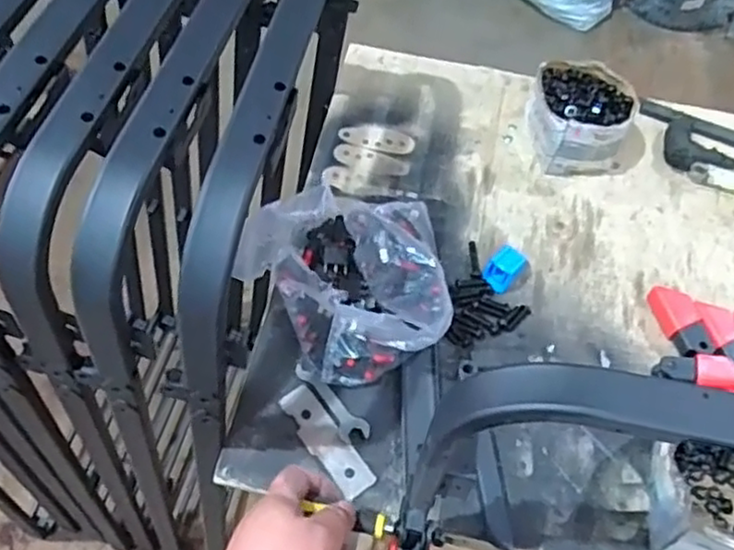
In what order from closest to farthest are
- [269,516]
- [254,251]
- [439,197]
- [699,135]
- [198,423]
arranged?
[269,516], [198,423], [254,251], [439,197], [699,135]

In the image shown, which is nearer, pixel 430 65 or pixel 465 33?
pixel 430 65

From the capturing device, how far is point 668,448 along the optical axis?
1.980ft

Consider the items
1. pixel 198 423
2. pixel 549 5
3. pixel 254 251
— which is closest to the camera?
pixel 198 423

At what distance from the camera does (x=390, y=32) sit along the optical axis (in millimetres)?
2122

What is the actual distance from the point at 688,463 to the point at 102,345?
1.796 feet

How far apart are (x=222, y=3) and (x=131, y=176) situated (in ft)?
0.607

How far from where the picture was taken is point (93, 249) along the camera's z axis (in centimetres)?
41.9

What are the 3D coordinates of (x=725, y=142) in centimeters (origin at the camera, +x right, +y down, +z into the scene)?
(48.0, -17.8, 94.1)

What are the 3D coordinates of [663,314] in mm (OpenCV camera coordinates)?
(321, 43, 758)

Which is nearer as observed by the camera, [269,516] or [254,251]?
[269,516]

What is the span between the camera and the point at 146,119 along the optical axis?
446mm

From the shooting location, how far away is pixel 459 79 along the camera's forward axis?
37.99 inches

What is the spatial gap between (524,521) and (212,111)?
0.444 metres

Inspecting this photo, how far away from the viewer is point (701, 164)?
0.894 m

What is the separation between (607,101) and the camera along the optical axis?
2.863 feet

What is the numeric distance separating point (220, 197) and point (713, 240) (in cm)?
66.2

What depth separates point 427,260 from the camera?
0.691m

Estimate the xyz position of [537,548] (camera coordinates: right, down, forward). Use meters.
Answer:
(0.152, 0.245, 0.621)

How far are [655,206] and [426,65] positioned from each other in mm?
363

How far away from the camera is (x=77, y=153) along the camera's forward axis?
44.0 centimetres

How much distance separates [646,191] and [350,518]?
0.611 m

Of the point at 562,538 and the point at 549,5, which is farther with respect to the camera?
the point at 549,5
